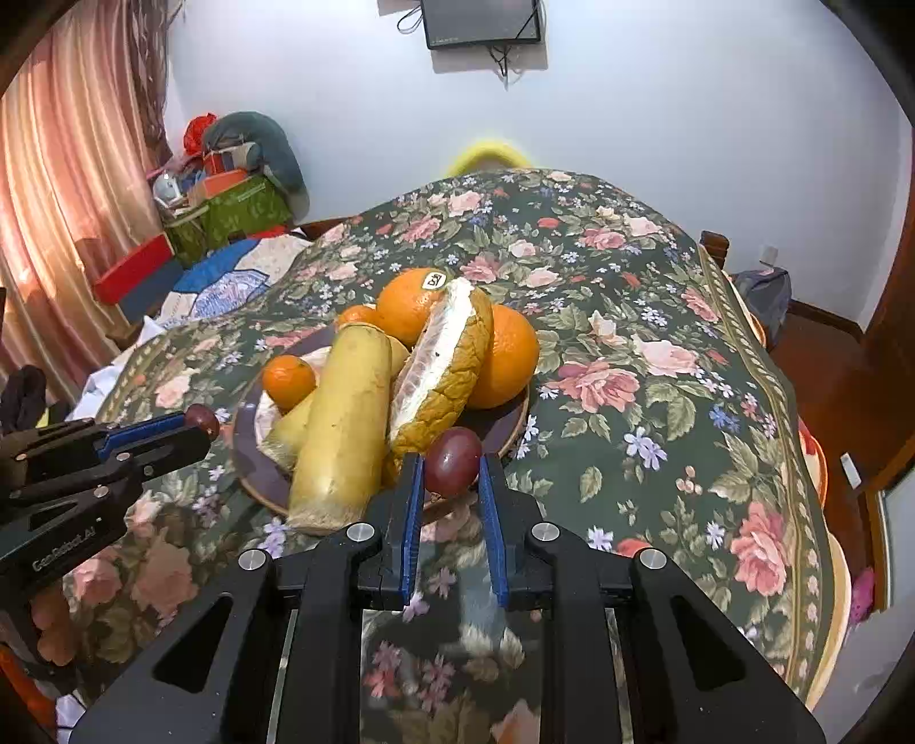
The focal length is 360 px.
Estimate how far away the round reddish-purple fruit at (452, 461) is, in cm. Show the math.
Real size ~ 2.6 cm
Edges: (446, 499), (458, 427)
Size in the image = sqrt((458 - 446)**2 + (499 - 427)**2) = 73 px
Depth = focal length * real size / size in the image = 360 * 2.6 / 73 = 12.8 cm
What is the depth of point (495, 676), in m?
0.103
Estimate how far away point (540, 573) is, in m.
0.067
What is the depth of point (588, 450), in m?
0.175
